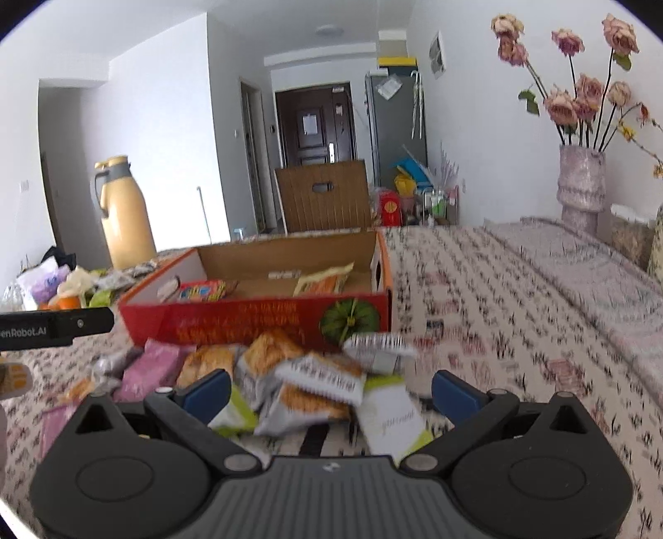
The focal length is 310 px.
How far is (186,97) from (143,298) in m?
2.905

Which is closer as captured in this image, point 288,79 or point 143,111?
point 143,111

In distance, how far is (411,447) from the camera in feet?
0.585

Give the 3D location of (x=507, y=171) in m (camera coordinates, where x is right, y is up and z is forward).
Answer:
(0.776, 0.568, 1.129)

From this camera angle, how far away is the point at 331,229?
1.289m

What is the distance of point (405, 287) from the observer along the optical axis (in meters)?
0.438

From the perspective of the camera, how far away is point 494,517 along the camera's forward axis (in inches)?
1.45

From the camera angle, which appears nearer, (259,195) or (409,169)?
(409,169)

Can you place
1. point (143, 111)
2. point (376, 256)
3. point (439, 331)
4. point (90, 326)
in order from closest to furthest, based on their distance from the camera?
point (90, 326) < point (439, 331) < point (376, 256) < point (143, 111)

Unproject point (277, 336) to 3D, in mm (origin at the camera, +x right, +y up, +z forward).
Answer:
(-49, -33, 274)

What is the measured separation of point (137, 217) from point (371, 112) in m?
2.711

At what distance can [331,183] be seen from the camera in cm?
124.8

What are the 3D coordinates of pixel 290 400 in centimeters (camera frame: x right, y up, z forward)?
(-3.2, -7.5, 22.1)

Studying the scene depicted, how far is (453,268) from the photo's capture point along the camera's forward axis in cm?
48.8

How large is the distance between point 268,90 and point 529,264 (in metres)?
4.739

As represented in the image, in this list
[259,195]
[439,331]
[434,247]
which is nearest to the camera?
[439,331]

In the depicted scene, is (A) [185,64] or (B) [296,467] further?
(A) [185,64]

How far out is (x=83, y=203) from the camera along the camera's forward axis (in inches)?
107.22

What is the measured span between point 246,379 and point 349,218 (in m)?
1.115

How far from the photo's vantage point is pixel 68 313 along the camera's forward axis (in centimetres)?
14.3

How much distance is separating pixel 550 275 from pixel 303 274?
41.0cm

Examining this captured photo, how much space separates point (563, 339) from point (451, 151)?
207.4 cm

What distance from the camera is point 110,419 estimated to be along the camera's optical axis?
2.37 inches
